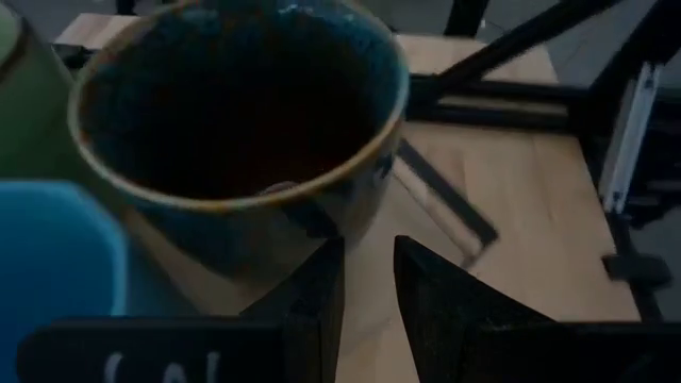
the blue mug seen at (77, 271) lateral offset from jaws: 11.3 centimetres left
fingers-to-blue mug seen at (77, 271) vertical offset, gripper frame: 1.7 centimetres down
